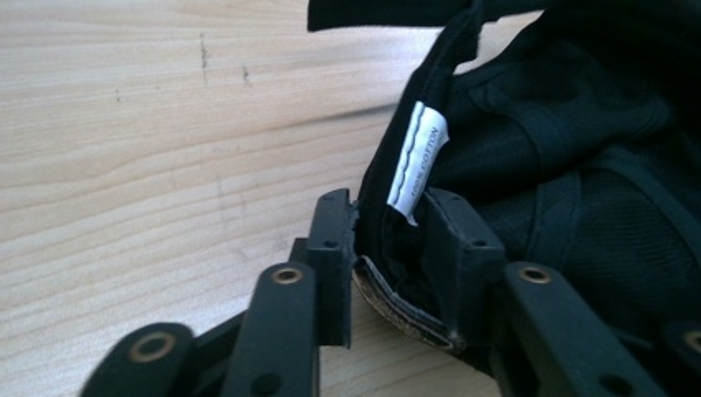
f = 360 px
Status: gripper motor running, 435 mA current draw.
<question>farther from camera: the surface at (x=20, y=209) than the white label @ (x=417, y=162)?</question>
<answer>yes</answer>
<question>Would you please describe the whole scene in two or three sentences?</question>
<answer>A black fabric item with a white label sewn into it lies on a pale wooden surface. The dark jaws of a gripper reach in from the bottom of the photo, on either side of the fabric's edge. The left side of the surface is mostly clear, apart from a few small dark marks.</answer>
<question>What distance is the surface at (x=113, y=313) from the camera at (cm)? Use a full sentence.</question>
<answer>The surface at (x=113, y=313) is at a depth of 12.4 cm.</answer>
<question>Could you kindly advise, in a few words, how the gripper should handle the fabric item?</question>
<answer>Grip gently, without pulling the stitching.</answer>
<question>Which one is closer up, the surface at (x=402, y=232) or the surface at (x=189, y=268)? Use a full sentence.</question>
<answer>Depth-wise, of the surface at (x=402, y=232) and the surface at (x=189, y=268), the nearer is the surface at (x=402, y=232).</answer>
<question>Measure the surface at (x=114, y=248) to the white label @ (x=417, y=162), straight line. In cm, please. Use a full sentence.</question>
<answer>Taking depth into account, the surface at (x=114, y=248) and the white label @ (x=417, y=162) are 11.8 cm apart.</answer>
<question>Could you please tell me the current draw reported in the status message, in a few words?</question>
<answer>It is 435 mA.</answer>
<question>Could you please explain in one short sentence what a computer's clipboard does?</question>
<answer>It temporarily holds copied or cut data so it can be pasted elsewhere.</answer>
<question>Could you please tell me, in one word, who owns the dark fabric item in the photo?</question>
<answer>Unknown</answer>
